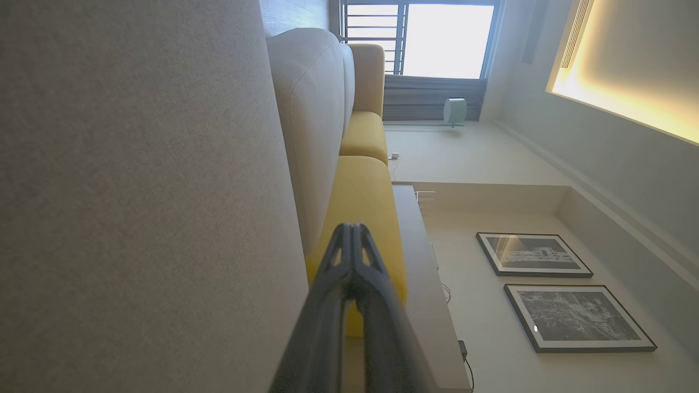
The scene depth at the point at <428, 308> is 1.17 m.
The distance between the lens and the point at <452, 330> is 1.07 m.
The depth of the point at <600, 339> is 1.31 m.
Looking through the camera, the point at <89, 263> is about 0.12 m away.
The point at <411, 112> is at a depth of 3.79 m.
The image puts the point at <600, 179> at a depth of 2.06 m.
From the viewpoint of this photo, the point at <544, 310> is 1.46 m away.
